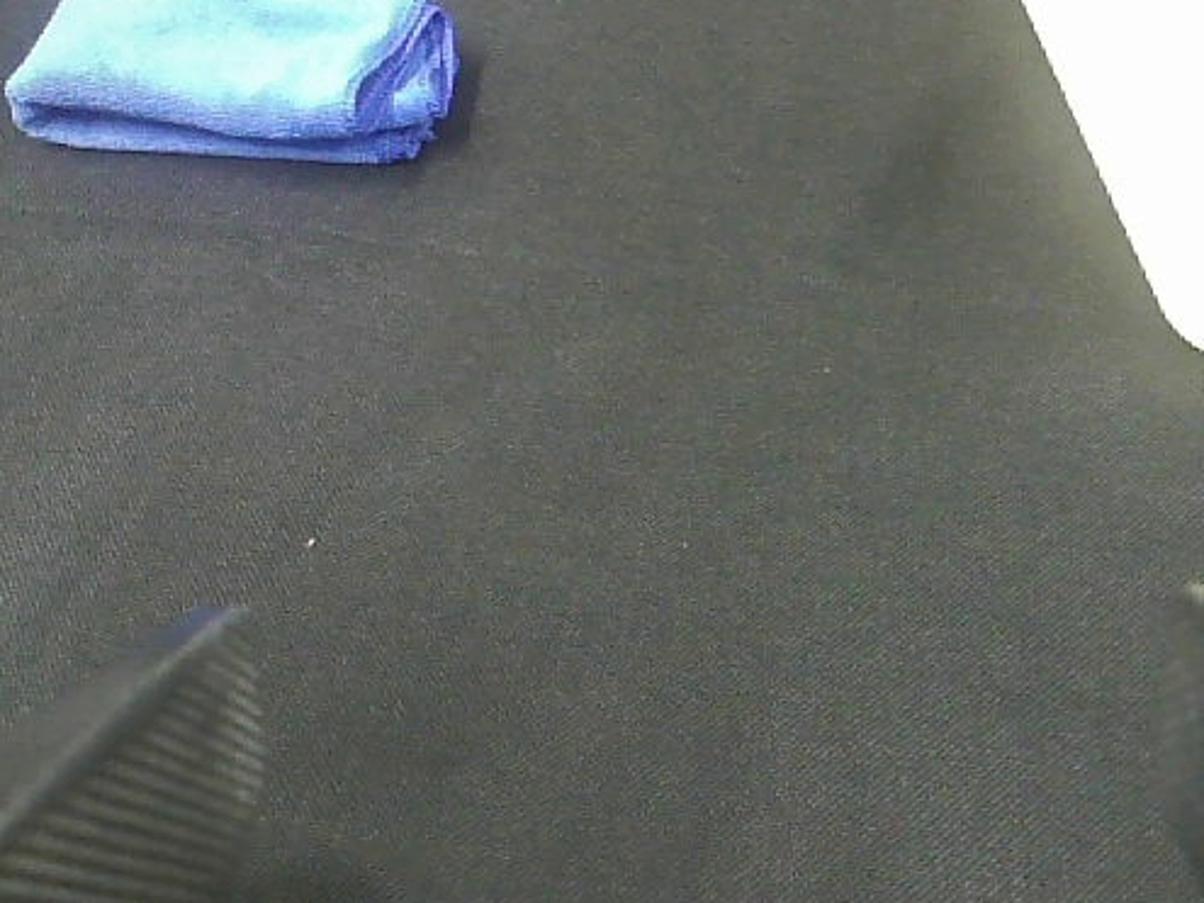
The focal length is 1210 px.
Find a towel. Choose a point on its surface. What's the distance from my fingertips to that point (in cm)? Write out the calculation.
Where the fingertips would meet: at (700, 685), depth ≈ 12.0 cm
Towel: at (171, 52), depth ≈ 49.4 cm
Forward = object depth − fingertip depth = 49.4 − 12.0 = 37.4 cm
Right of the fingertips ≈ -21.2 cm
Down from the fingertips ≈ -15.9 cm
Straight-line distance = √(forward² + right² + down²) = √(37.4² + (-21.2)² + (-15.9)²) = 45.8 cm
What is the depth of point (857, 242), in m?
0.480
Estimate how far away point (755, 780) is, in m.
0.353
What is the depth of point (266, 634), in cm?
37.7
